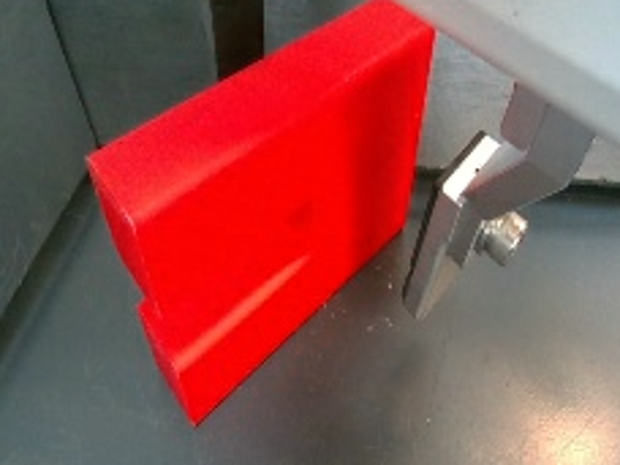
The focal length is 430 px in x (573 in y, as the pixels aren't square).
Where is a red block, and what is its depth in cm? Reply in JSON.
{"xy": [237, 213], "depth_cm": 10.3}
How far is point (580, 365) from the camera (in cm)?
13.7
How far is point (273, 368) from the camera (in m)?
0.140
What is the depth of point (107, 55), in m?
0.190
